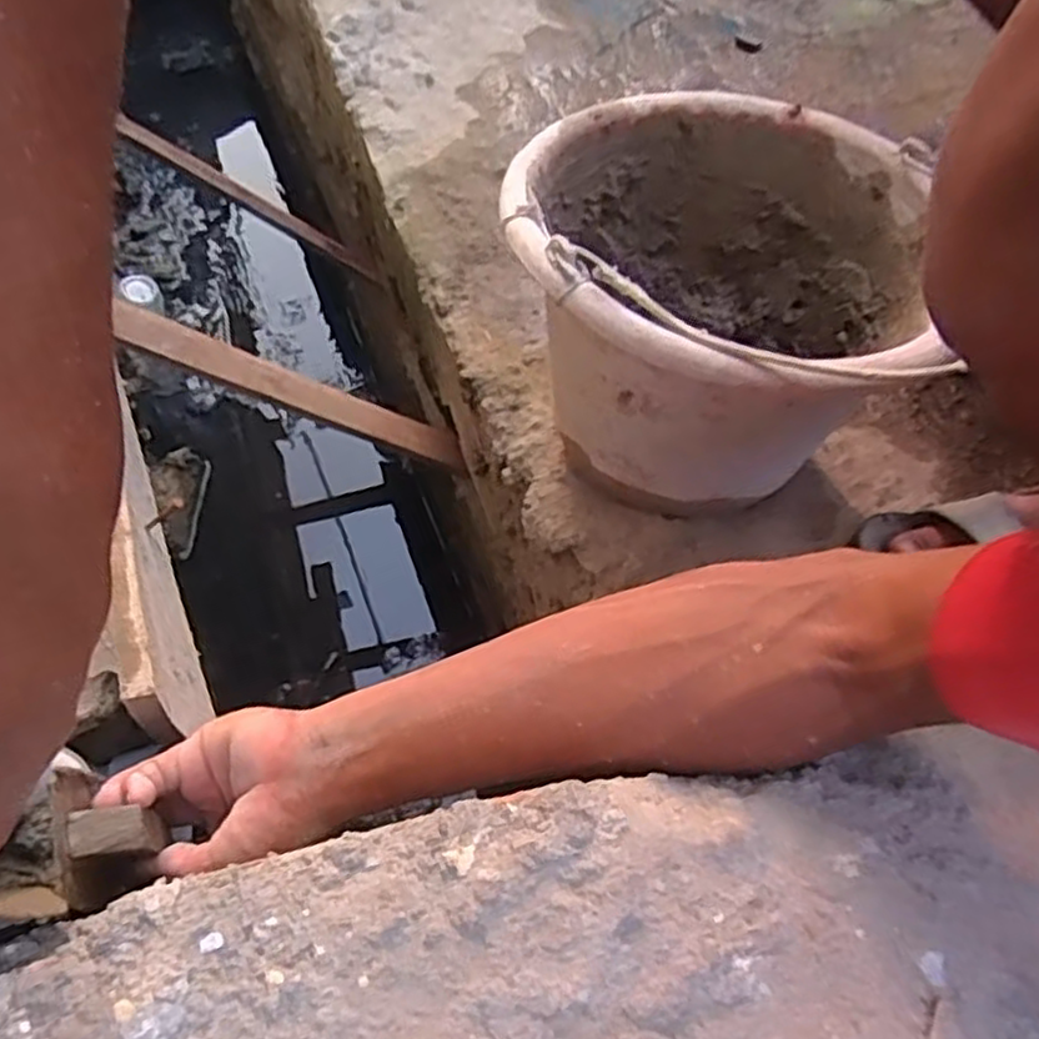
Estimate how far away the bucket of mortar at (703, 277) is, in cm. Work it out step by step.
Edges: (499, 214), (927, 214)
Real span ≈ 24.8 cm
Span in pixels = 927 − 499 = 428 px
Focal length ≈ 860 px
Depth = focal length × real span / span in pixels = 860 × 24.8 / 428 = 49.8 cm
